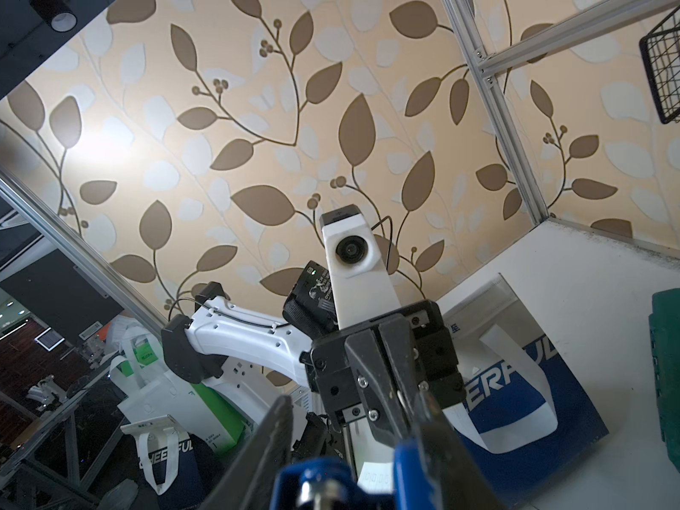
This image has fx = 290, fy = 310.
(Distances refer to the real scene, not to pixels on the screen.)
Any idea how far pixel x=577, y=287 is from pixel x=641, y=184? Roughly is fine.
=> 20 centimetres.
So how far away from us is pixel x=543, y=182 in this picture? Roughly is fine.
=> 73 centimetres.
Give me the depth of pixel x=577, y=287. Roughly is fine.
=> 56 centimetres.
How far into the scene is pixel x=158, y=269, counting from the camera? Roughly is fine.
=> 74 centimetres.
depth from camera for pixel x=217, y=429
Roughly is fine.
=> 83 centimetres.
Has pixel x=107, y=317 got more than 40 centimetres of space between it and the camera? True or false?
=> True.
